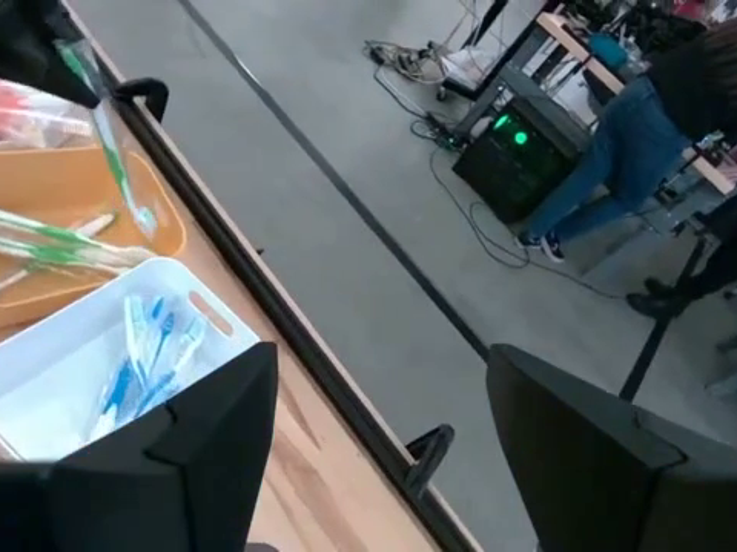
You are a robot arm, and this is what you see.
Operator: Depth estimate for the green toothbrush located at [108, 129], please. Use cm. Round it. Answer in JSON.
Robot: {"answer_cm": 36}
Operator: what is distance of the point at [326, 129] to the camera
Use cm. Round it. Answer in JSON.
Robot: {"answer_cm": 260}
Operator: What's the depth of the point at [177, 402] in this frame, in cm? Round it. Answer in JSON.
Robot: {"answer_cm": 7}
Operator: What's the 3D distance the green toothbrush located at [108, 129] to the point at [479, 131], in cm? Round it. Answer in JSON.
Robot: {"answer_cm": 307}
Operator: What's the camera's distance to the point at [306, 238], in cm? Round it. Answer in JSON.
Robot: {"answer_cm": 203}
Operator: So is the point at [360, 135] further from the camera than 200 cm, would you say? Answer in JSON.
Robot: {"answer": true}
